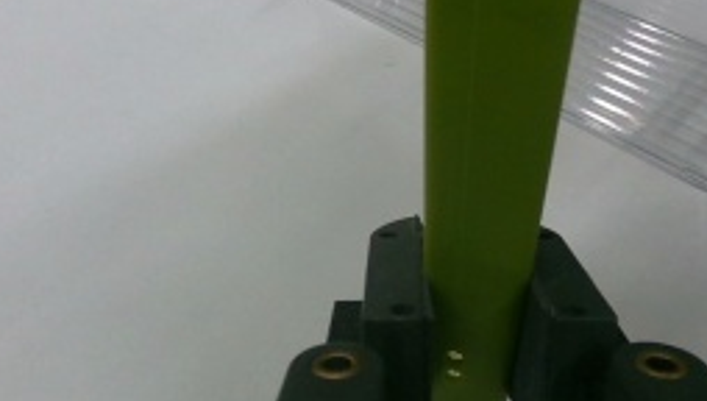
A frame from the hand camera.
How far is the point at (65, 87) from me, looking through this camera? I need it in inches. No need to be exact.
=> I'd say 11 inches.
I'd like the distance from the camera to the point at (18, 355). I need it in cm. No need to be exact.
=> The camera is 20 centimeters from the point at (18, 355).
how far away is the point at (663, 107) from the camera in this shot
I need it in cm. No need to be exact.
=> About 26 centimeters from the camera.
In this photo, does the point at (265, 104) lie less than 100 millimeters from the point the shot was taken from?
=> nope
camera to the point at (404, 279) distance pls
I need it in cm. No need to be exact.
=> Close to 9 centimeters.
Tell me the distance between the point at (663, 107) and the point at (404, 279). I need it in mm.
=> About 225 millimeters, straight-line.
